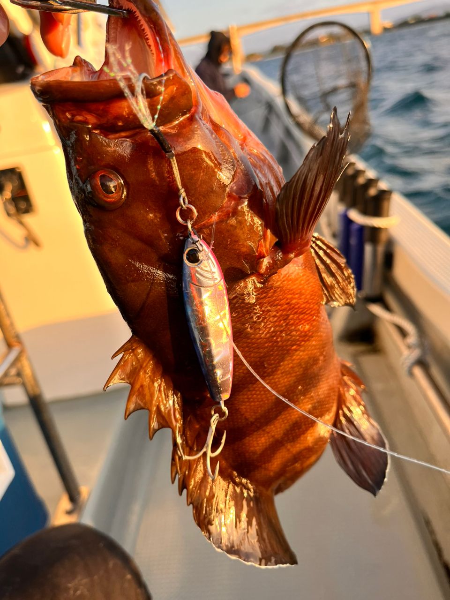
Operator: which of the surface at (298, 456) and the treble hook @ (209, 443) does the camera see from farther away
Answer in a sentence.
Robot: Of the surface at (298, 456) and the treble hook @ (209, 443), the one sitting further away is the surface at (298, 456).
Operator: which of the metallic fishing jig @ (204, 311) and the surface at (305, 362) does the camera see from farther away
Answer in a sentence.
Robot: Of the metallic fishing jig @ (204, 311) and the surface at (305, 362), the one sitting further away is the surface at (305, 362).
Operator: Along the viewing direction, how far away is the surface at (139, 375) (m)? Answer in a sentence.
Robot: The z-distance from the camera to the surface at (139, 375) is 0.214 m.
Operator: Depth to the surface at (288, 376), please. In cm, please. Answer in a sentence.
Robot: From where the picture was taken, the surface at (288, 376) is about 22.5 cm away.
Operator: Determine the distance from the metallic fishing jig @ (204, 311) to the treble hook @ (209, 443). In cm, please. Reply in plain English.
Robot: Straight-line distance, the metallic fishing jig @ (204, 311) to the treble hook @ (209, 443): 5.5 cm.
